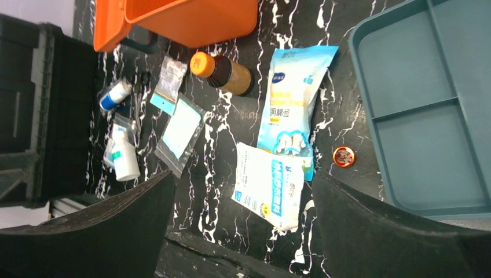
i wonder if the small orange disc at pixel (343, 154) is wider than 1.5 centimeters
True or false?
True
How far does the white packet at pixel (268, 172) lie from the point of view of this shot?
That's 32.4 centimeters.
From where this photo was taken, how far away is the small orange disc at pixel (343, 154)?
I'd estimate 29.9 centimeters.
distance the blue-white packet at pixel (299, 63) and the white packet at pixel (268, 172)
Looks like 14.4 centimeters.
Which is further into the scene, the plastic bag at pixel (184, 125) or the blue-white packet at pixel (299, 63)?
My answer is the plastic bag.
